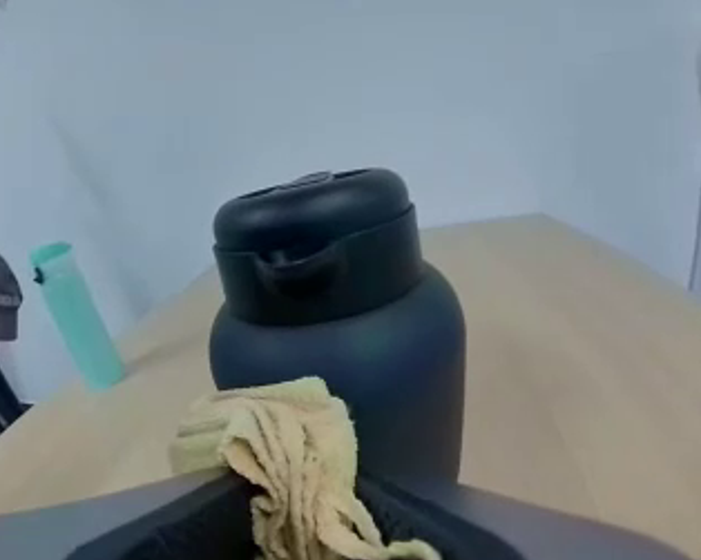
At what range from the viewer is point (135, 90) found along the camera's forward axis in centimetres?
95.3

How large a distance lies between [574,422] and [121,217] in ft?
4.603

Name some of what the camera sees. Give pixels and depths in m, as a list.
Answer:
- black kettle (335, 315): 0.129 m
- bunched yellow cloth (286, 505): 0.086 m

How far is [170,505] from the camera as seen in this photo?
6.4 cm

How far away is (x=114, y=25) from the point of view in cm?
87.8

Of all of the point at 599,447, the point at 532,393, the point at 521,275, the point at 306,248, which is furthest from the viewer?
the point at 521,275

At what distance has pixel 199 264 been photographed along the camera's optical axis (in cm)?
115.5

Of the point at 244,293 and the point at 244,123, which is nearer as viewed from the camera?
the point at 244,293

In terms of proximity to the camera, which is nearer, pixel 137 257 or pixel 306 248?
pixel 306 248

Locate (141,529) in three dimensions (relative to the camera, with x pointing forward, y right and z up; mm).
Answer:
(54, -43, -54)

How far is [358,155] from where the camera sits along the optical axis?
3.309ft

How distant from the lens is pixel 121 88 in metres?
0.948

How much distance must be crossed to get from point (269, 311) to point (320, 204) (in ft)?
0.152

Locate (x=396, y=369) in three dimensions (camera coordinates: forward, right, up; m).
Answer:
(0.128, 0.018, -0.034)

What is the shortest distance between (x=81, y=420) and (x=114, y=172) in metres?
1.036

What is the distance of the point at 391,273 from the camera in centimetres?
13.5

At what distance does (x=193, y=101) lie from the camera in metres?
0.969

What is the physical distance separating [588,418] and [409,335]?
10.11 inches
